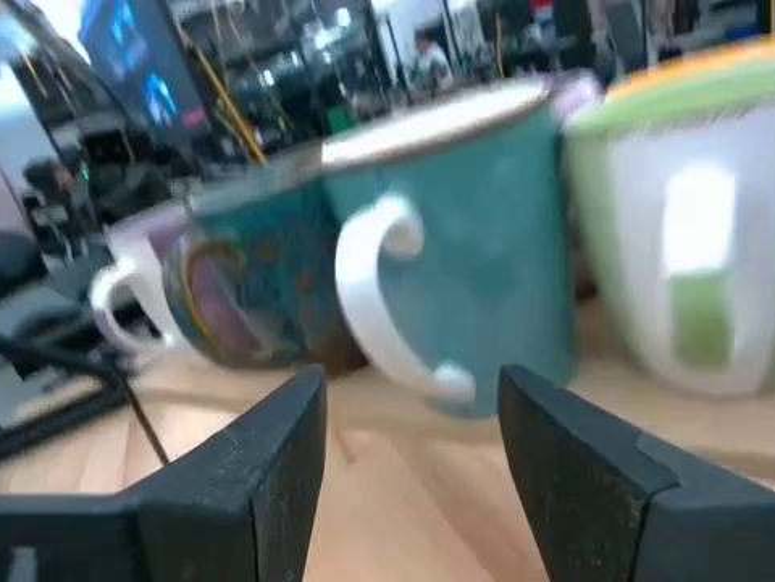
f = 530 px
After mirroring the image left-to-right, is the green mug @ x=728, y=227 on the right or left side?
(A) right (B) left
B

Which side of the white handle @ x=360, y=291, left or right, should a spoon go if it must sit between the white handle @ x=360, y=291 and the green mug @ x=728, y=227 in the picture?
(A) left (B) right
B

